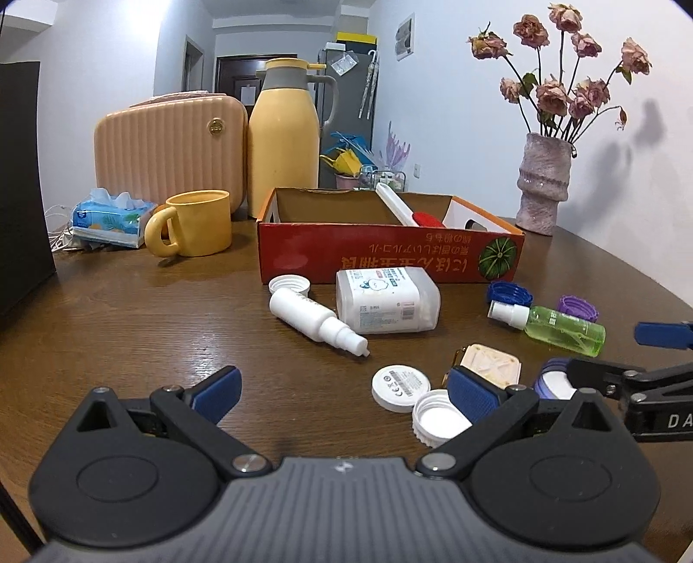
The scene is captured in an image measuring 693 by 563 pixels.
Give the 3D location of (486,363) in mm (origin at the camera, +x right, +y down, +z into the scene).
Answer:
(93, 49, 196)

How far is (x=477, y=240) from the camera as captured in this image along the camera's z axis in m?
0.357

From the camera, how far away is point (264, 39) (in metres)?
3.489

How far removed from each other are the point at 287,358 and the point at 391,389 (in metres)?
0.085

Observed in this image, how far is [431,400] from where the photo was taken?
19.5 cm

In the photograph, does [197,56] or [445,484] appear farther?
[197,56]

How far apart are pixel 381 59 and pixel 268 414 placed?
10.459 ft

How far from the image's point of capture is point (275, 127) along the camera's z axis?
511mm

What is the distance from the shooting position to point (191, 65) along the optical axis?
9.842 feet

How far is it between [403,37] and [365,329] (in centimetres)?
248.4

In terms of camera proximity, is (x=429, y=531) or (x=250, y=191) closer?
(x=429, y=531)

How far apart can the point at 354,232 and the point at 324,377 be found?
0.532 feet

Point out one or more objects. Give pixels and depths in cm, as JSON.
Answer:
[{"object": "brown table", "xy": [130, 321], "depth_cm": 26.7}, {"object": "red cardboard box", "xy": [389, 256], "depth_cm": 35.2}, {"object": "white bottle", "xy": [316, 323], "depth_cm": 25.3}, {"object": "flat white lid", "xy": [400, 386], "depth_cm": 21.1}, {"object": "white ridged cap", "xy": [437, 418], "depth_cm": 18.5}, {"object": "white tub", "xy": [387, 299], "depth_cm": 25.9}]

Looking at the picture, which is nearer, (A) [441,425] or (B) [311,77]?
(A) [441,425]

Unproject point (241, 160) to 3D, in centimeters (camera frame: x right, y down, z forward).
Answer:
(-18.7, -23.2, 53.1)

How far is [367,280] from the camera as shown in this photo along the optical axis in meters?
0.280

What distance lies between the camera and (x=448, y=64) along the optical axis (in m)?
1.382

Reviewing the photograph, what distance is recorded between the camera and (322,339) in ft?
0.835
